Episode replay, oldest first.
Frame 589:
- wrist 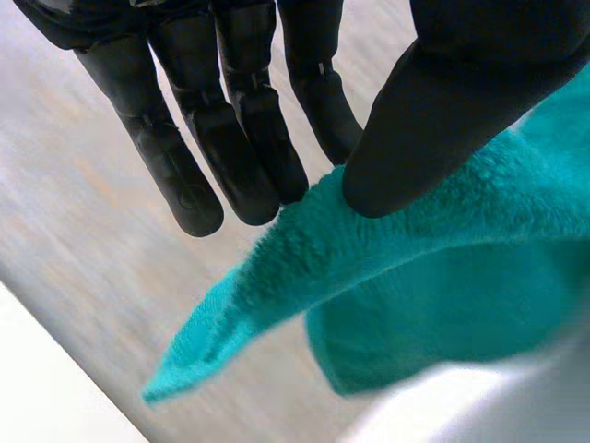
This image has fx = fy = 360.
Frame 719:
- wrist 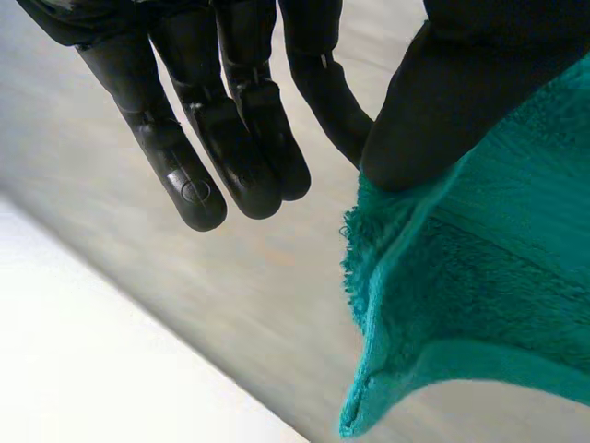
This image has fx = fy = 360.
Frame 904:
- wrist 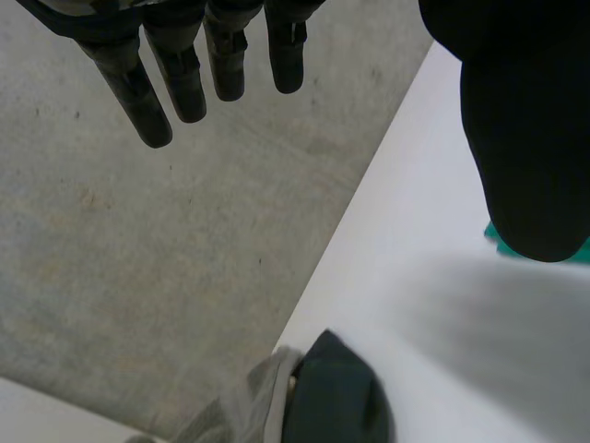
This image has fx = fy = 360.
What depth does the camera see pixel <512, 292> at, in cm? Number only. 24.3
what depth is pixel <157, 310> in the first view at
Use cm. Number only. 59.9
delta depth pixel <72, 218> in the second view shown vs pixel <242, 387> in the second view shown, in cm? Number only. 16.3
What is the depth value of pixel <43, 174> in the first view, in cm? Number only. 60.9
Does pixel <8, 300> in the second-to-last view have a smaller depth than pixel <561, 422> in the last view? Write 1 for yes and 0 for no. 0
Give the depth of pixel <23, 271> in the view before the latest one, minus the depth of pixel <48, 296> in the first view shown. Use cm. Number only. 9.3
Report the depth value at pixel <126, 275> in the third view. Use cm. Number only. 62.4
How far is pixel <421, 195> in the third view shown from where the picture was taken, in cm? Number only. 42.7
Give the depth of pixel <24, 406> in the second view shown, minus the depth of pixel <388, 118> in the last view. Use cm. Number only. -17.7
